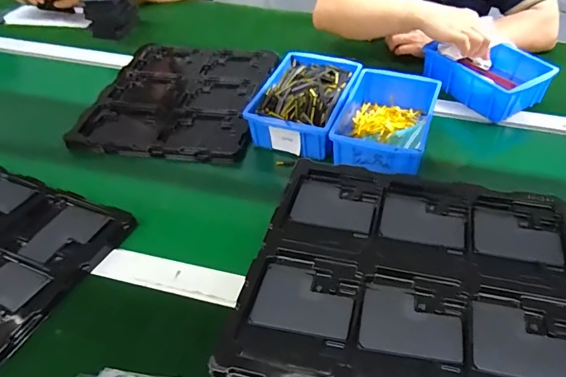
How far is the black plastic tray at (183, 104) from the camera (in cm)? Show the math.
Endpoints: (64, 135), (247, 147)
True span ≈ 33.1 cm
Apparent span = sqrt((247 - 64)^2 + (147 - 135)^2) = 183 px
Focal length ≈ 420 px
Distance from the camera = focal length * true span / apparent span = 420 * 33.1 / 183 = 76.0 cm
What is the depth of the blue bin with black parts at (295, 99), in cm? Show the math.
Endpoints: (315, 53), (279, 151)
True span ≈ 17.3 cm
Apparent span = sqrt((315 - 279)^2 + (151 - 53)^2) = 104 px
Distance from the camera = focal length * true span / apparent span = 420 * 17.3 / 104 = 69.9 cm
